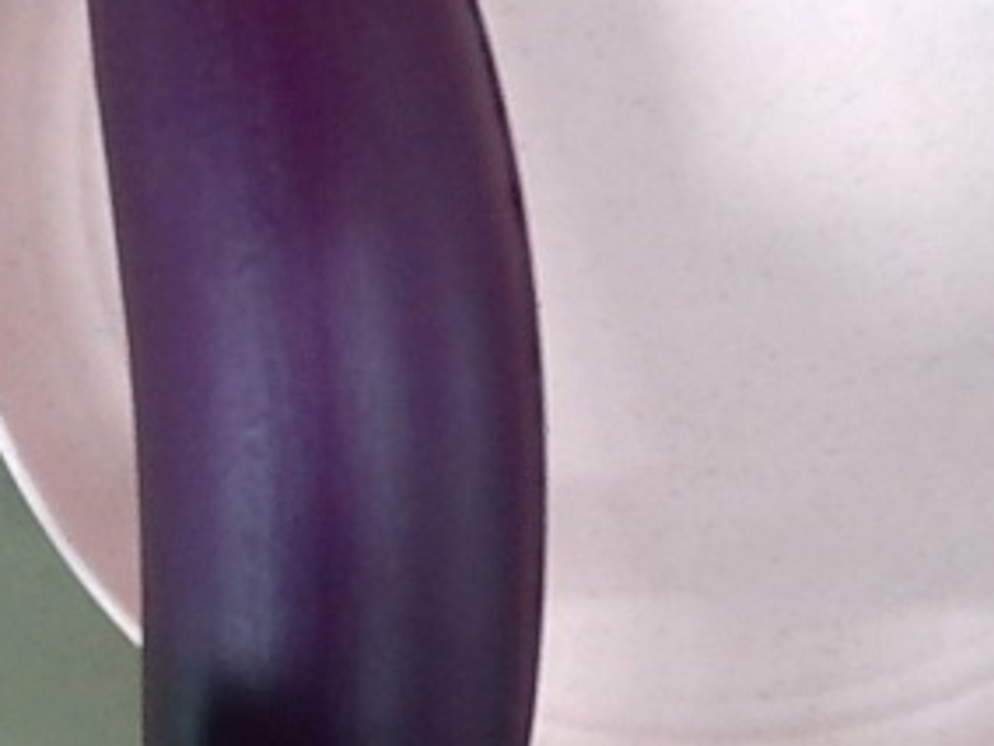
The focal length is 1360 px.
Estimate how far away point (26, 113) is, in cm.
18.4
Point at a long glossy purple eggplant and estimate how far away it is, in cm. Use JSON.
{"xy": [320, 229], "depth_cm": 11.0}
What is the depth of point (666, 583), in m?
0.204
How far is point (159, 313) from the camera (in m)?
0.118
